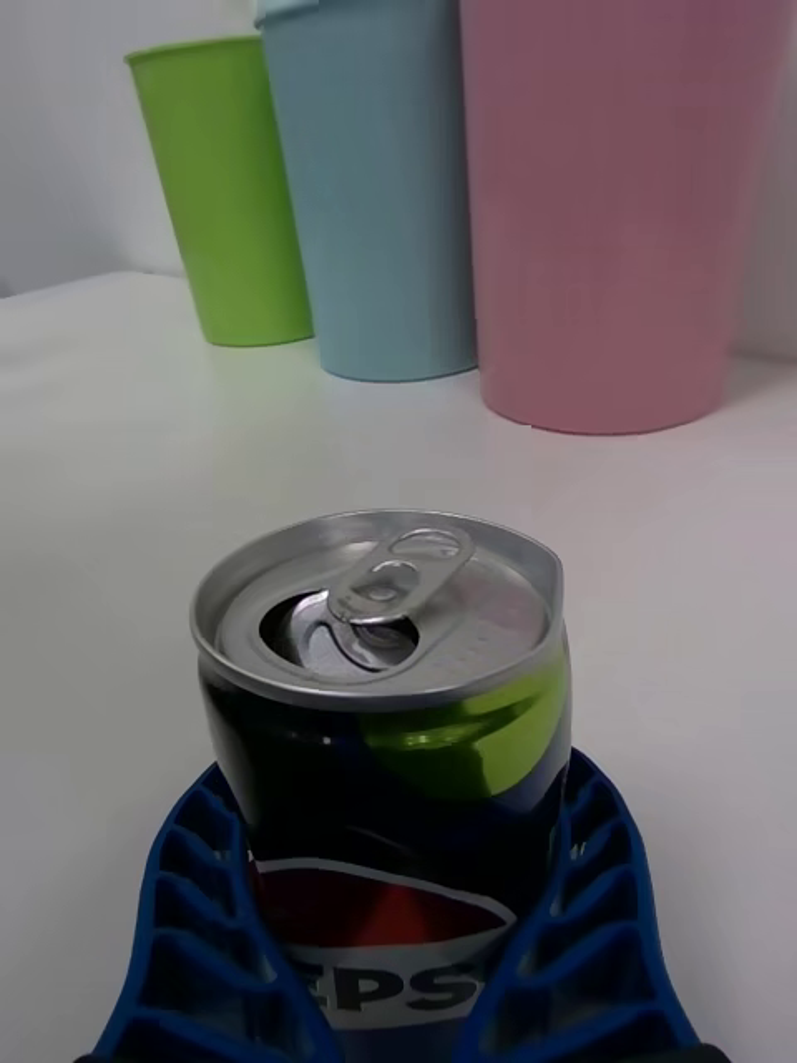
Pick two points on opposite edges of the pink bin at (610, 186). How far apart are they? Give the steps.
True size ≈ 13.7 cm
Edges: (472, 216), (746, 216)
Size in pixels = 746 - 472 = 274 px
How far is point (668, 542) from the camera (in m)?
0.277
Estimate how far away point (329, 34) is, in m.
0.356
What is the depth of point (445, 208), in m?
0.405
